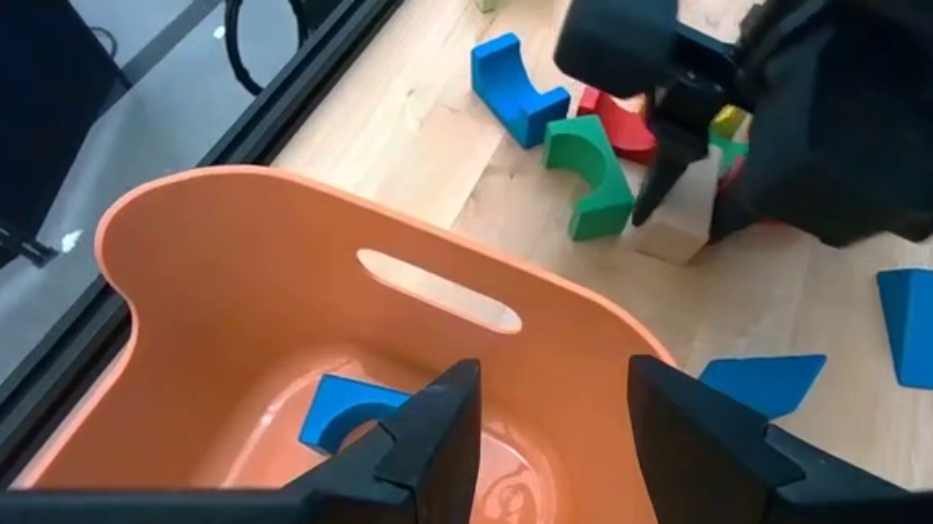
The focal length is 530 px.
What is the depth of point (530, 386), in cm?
20.4
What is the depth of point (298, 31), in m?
1.373
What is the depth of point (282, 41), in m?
1.390
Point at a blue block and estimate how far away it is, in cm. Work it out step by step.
Position in the image: (525, 108)
Edge pixels: (478, 46), (547, 122)
Span in the image = sqrt((547 - 478)**2 + (122 - 46)**2) = 103 px
Actual span ~ 6.2 cm
Distance = focal length * actual span / span in the image = 530 * 6.2 / 103 = 31.9 cm
